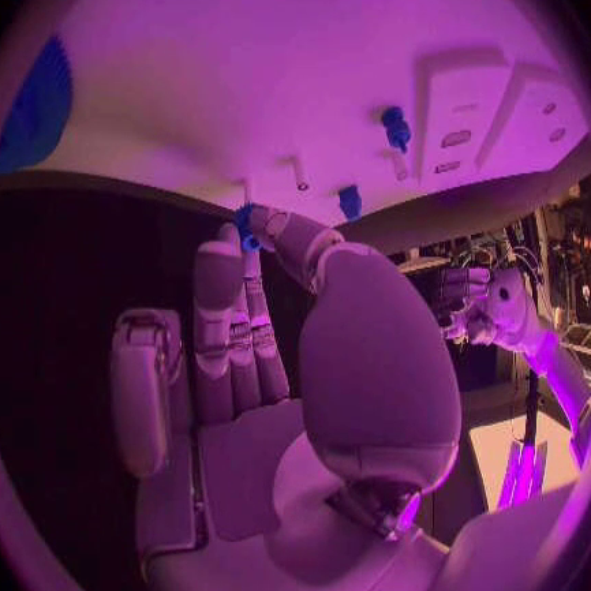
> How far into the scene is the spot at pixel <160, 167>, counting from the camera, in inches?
Somewhere near 3 inches.
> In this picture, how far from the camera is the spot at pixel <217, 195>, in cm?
Its depth is about 13 centimeters.
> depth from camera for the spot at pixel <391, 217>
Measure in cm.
Around 24 centimeters.
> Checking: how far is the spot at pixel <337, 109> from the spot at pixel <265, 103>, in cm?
About 4 centimeters apart.
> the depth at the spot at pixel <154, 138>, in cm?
The spot at pixel <154, 138> sits about 7 centimeters away.
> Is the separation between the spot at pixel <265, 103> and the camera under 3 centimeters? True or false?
false
